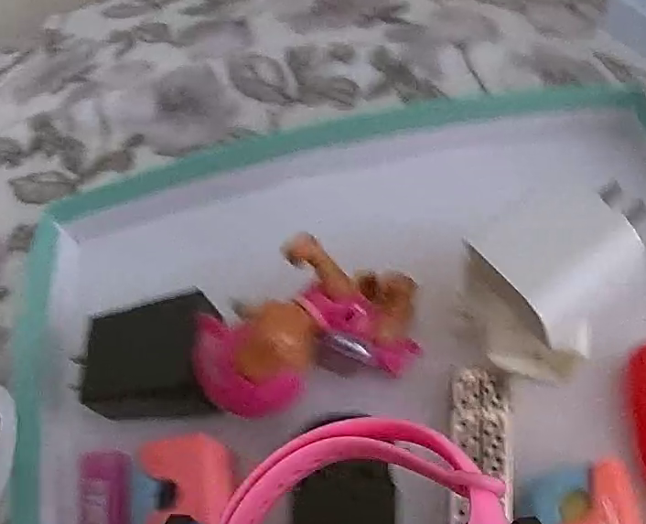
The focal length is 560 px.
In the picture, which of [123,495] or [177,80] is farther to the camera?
[177,80]

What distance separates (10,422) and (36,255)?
0.125 m

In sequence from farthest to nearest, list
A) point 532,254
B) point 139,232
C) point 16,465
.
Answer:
1. point 139,232
2. point 16,465
3. point 532,254

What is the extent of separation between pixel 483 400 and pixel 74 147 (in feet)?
0.908

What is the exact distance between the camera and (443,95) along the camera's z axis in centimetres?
28.3

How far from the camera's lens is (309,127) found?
0.241 m

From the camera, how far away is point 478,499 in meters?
0.101

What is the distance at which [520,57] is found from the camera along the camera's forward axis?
292mm

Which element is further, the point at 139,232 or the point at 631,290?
the point at 139,232

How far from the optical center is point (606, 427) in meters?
0.178

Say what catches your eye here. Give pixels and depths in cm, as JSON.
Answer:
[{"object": "black charger", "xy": [145, 368], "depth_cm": 19.2}]

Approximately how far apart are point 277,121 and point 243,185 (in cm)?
5.2

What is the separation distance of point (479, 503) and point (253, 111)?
9.81 inches

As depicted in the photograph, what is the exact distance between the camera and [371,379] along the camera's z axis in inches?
8.05

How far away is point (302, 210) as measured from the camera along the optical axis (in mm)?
253

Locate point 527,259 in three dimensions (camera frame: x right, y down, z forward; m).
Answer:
(0.060, -0.002, 0.159)

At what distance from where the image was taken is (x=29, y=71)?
1.285 ft

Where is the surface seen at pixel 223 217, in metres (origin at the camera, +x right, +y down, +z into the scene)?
(-0.046, -0.022, 0.259)
